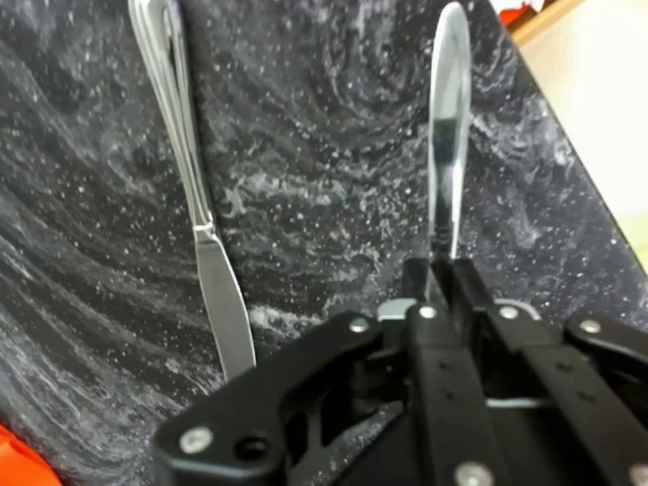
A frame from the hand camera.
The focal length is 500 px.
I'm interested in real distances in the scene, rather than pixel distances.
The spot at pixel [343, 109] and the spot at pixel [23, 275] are 19.1 cm apart.
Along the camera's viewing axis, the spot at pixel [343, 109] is 22.1 cm out.
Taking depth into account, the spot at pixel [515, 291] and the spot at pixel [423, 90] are 10.7 cm apart.
